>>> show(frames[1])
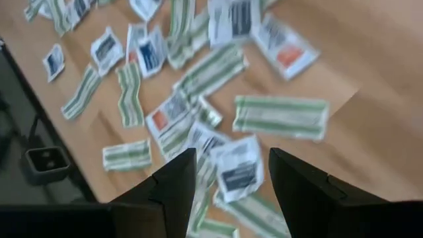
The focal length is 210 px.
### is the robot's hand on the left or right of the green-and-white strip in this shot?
left

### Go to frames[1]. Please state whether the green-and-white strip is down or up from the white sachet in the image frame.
up

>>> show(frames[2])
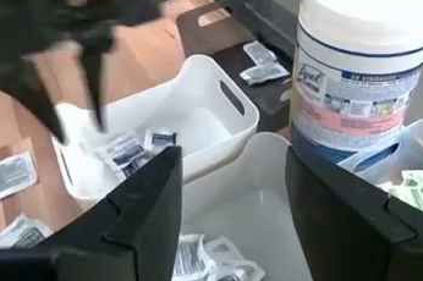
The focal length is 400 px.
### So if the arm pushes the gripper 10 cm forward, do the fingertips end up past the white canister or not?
no

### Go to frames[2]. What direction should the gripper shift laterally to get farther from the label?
left

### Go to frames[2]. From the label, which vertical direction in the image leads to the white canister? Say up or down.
up

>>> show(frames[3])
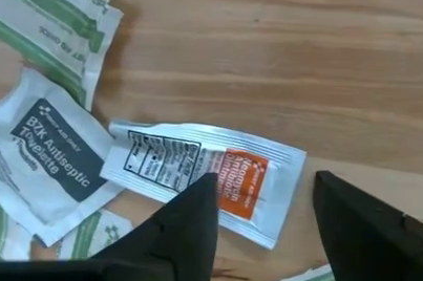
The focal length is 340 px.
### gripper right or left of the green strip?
right

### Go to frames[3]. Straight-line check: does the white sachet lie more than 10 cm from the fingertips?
no

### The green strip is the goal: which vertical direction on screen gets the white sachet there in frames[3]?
up

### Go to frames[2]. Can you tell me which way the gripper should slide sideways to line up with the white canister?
right

